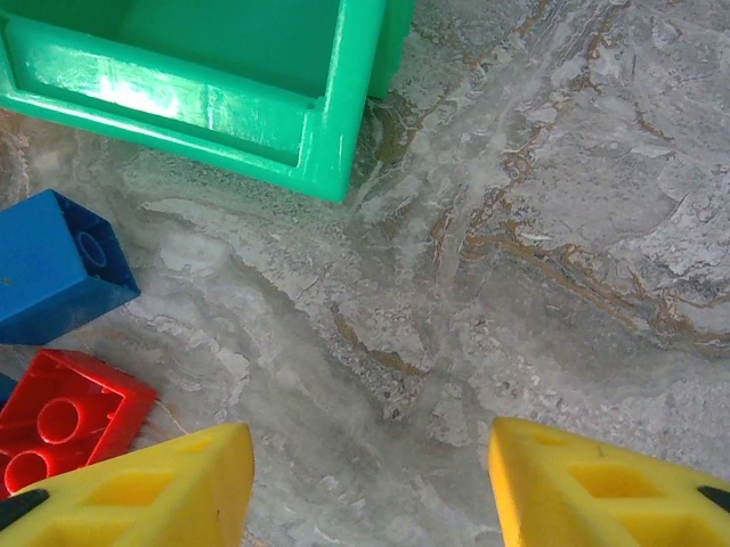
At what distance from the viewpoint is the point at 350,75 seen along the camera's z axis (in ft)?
0.374

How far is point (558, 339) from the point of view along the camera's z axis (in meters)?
0.154

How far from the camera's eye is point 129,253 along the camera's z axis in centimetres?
16.1

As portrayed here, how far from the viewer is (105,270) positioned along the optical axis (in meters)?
0.150

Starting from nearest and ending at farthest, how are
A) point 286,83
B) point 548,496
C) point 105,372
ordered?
1. point 548,496
2. point 105,372
3. point 286,83

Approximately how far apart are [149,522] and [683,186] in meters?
0.194

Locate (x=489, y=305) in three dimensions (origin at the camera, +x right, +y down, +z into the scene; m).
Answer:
(0.043, 0.011, 0.157)

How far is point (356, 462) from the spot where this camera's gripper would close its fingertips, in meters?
0.059

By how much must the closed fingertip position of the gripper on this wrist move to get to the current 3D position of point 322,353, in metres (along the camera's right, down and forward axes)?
(-0.016, -0.008, 0.060)

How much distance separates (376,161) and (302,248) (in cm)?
4.4

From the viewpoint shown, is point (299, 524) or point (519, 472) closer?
point (519, 472)

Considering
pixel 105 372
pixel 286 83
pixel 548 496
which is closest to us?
pixel 548 496

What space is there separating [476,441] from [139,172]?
15.6 cm

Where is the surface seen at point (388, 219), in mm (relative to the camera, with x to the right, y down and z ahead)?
(8, -20, 163)

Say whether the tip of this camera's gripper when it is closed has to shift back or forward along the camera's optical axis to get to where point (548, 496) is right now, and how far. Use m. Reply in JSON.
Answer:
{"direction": "back", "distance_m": 0.028}

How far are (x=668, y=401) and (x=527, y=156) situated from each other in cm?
9.9

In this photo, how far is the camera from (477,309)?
156 mm

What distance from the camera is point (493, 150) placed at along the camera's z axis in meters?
0.169

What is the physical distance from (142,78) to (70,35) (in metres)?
0.023

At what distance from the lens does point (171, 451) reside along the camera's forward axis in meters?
0.077

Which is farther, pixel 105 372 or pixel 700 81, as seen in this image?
pixel 700 81

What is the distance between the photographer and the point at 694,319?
0.155 metres

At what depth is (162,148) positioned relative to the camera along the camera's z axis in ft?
0.461

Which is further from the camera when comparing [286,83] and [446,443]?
[286,83]

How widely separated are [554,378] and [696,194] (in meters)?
0.089

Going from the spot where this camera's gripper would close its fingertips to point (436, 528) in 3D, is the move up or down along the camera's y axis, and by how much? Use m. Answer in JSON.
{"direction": "down", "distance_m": 0.046}

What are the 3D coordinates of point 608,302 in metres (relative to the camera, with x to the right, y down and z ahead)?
(0.086, 0.010, 0.157)
